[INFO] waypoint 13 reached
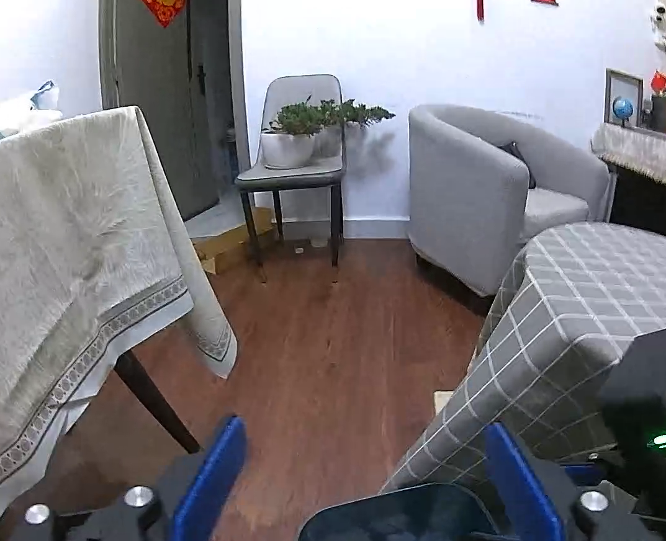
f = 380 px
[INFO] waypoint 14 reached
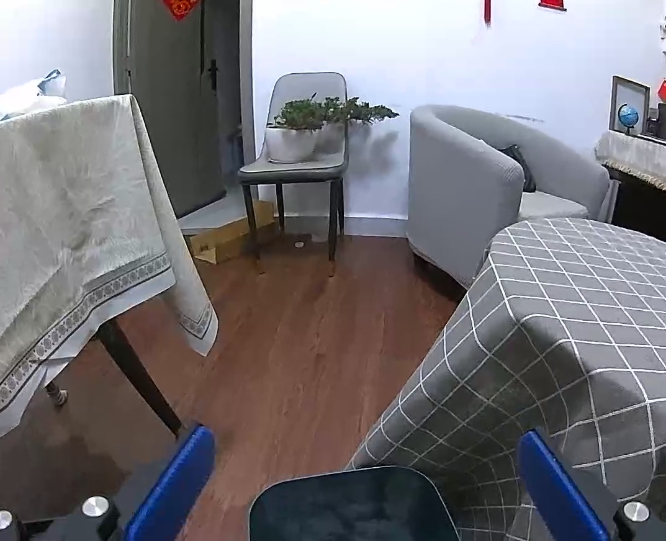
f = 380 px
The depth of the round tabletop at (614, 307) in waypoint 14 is 0.28 m.
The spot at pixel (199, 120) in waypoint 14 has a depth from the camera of 2.46 m.
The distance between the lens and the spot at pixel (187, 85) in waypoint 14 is 2.28 m.
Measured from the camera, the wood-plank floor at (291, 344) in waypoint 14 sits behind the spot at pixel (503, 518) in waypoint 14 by 0.78 m.
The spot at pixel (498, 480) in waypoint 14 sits 0.35 m from the camera.
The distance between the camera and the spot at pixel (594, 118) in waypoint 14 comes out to 1.46 m.
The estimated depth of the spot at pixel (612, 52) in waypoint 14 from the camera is 1.28 m.
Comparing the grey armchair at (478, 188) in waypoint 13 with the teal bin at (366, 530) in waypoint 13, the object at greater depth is the grey armchair.
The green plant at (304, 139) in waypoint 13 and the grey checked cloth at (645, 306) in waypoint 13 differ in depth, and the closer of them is the grey checked cloth.
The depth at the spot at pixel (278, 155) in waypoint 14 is 1.47 m.
